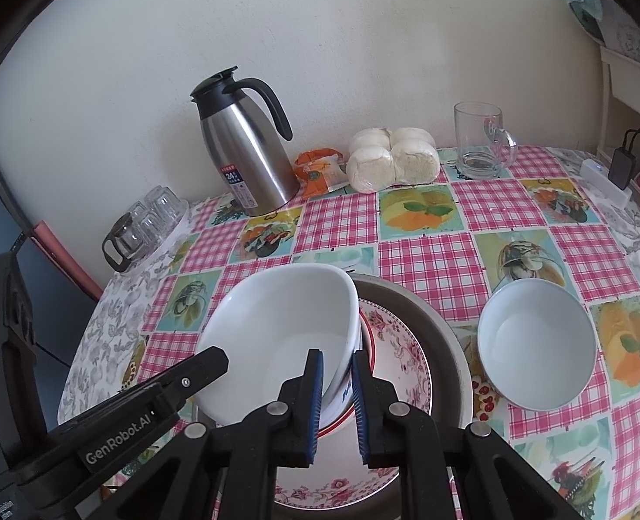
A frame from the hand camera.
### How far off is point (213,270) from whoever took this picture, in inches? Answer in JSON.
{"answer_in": 16.9}

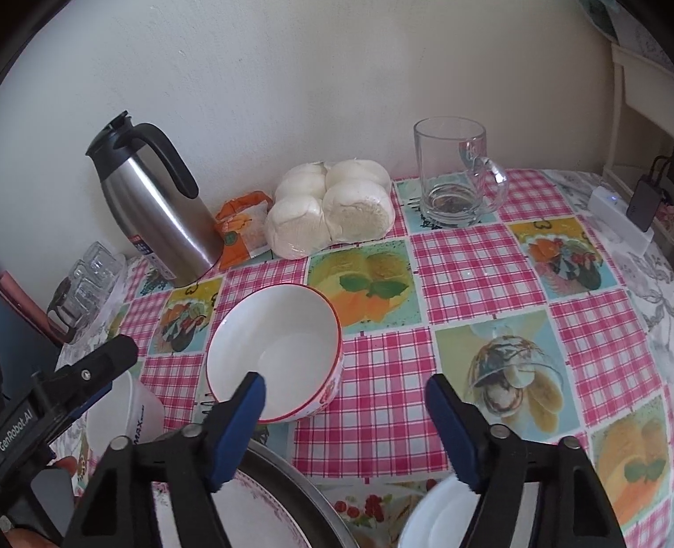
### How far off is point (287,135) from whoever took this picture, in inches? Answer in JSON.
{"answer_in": 15.1}

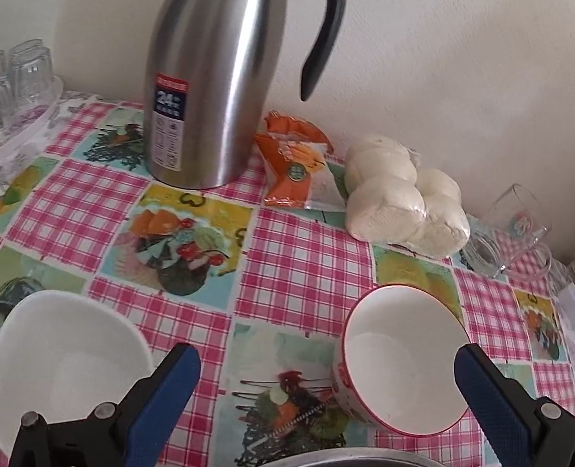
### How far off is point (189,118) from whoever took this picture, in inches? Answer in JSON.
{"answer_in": 9.7}

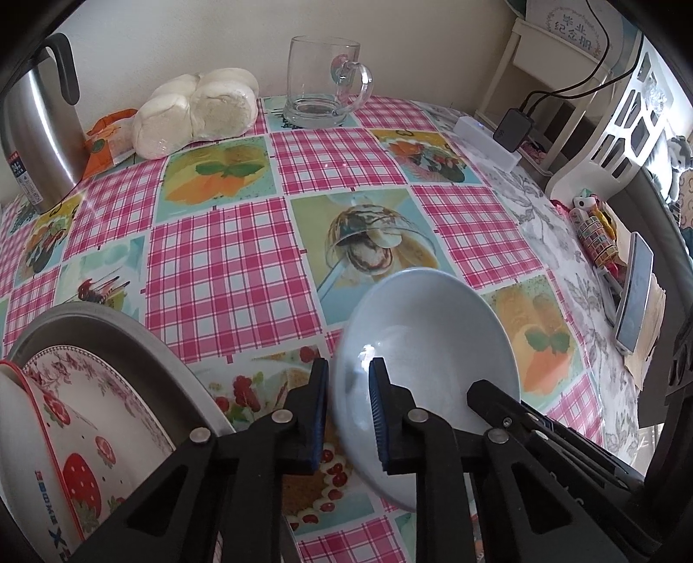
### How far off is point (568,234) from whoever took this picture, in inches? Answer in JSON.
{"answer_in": 11.5}

